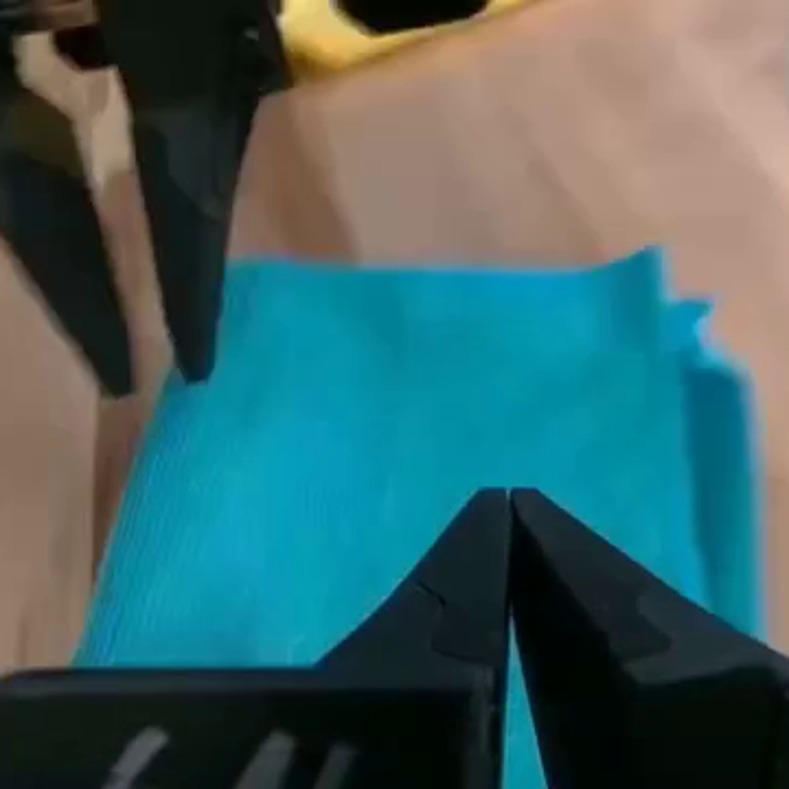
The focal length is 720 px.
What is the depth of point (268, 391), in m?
0.204
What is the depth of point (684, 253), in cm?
21.4
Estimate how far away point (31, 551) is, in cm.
19.0
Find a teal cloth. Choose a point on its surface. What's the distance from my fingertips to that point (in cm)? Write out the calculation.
Where the fingertips would meet: at (510, 518), depth ≈ 10.9 cm
Teal cloth: at (413, 386), depth ≈ 20.0 cm
Forward = object depth − fingertip depth = 20.0 − 10.9 = 9.1 cm
Right of the fingertips ≈ -1.8 cm
Down from the fingertips ≈ -2.1 cm
Total distance = √(forward² + right² + down²) = √(9.1² + (-1.8)² + (-2.1)²) = 9.5 cm
